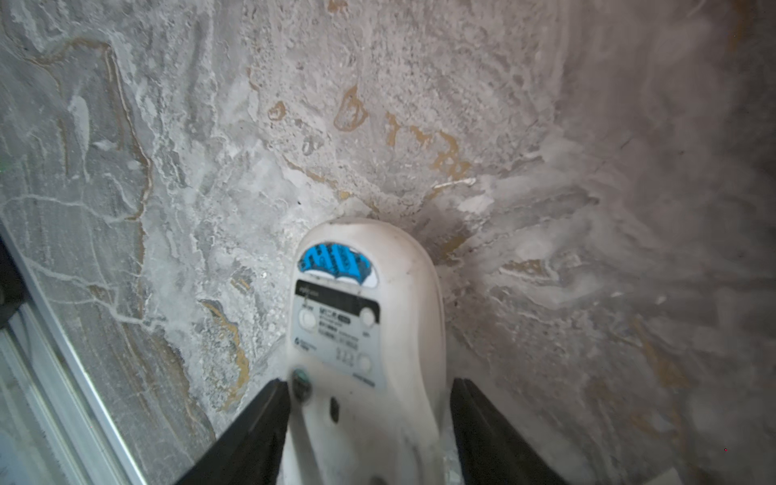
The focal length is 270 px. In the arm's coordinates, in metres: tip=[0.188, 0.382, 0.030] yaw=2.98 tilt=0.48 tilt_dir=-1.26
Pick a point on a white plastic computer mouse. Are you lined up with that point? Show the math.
White plastic computer mouse: pixel (369, 327)
Where the gripper would land: (374, 393)
Offset right in the image ≈ 0.002 m
Offset up in the image ≈ 0.029 m
Image right, in the arm's axes = (cos(yaw), sin(yaw)) = (cos(2.98), sin(2.98)) = (-0.987, 0.161)
Image up, in the arm's axes = (-sin(yaw), cos(yaw)) = (-0.161, -0.987)
Move = offset right * image right + offset up * image up = 0.002 * (-0.987, 0.161) + 0.029 * (-0.161, -0.987) = (-0.007, -0.028) m
Goal = tip + move = (0.188, 0.382) + (-0.007, -0.028) = (0.181, 0.354) m
Distance to move = sqrt((-0.007)^2 + (-0.028)^2) = 0.029 m
Lined up (within 0.02 m)? 0.029 >= 0.02, so no
